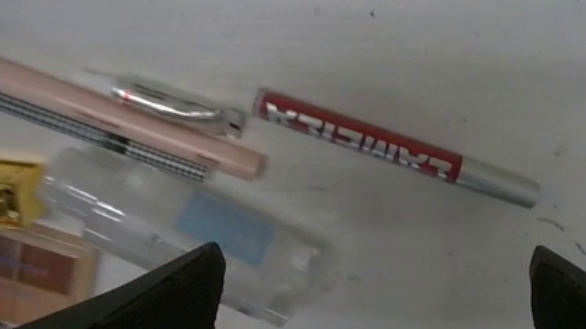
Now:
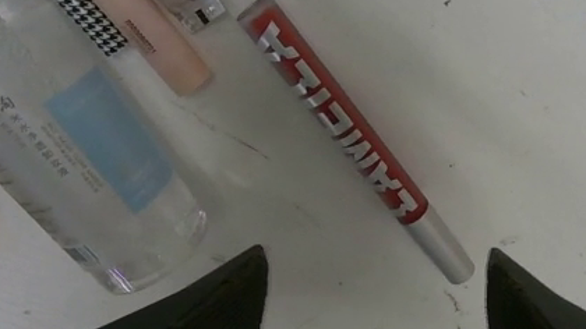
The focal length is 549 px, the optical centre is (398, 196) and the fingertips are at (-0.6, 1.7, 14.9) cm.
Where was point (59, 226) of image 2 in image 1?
[225, 297]
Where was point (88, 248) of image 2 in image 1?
[246, 302]
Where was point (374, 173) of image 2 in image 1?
[401, 158]
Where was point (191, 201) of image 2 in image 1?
[300, 245]
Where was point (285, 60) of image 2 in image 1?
[292, 121]
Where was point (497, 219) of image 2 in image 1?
[534, 137]
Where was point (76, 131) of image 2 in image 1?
[199, 235]
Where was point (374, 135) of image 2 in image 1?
[386, 133]
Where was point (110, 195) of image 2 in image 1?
[239, 264]
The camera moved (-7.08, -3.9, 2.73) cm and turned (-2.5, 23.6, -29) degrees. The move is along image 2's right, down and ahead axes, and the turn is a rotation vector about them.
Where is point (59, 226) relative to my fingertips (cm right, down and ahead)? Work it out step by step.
In image 1: (225, 297)
Lens distortion: small
Corrected for the turn = (225, 297) rotated by (2.5, -23.6, 29) degrees = (-101, 108)
Shift in x = -101 - 59 = -160 px
Pixels from centre = -101 - 398 = -499 px
Depth = (focal length × move right - pixels from centre × move ahead) / shift = (549 × (-7.08) - (-499) × 2.73) / (-160) = (-3886.92 - (-1362.27)) / (-160) = -2524.65 / (-160) = 15.8 cm
Right of the camera = (x - centre x) × depth / focal length = (59 - 398) × 15.8 / 549 = -9.8 cm
Down from the camera = (y - centre y) × depth / focal length = (226 - 196) × 15.8 / 549 = 0.9 cm
From the fingertips = (right, down, depth) - fingertips = (-9.8, 0.9, 15.8) - (-0.6, 1.7, 14.9) = (-9.2, -0.8, 0.9) cm
Between the fingers? no
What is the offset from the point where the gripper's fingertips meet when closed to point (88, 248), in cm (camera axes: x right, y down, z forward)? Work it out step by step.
In image 1: (246, 302)
Lens distortion: small
Corrected for the turn = (246, 302) rotated by (2.5, -23.6, 29) degrees = (-74, 127)
Shift in x = -74 - 88 = -162 px
Pixels from centre = -74 - 398 = -472 px
Depth = (focal length × move right - pixels from centre × move ahead) / shift = (549 × (-7.08) - (-472) × 2.73) / (-162) = (-3886.92 - (-1288.56)) / (-162) = -2598.36 / (-162) = 16.0 cm
Right of the camera = (x - centre x) × depth / focal length = (88 - 398) × 16.0 / 549 = -9.0 cm
Down from the camera = (y - centre y) × depth / focal length = (248 - 196) × 16.0 / 549 = 1.5 cm
From the fingertips = (right, down, depth) - fingertips = (-9.0, 1.5, 16.0) - (-0.6, 1.7, 14.9) = (-8.4, -0.2, 1.1) cm
Between the fingers? no
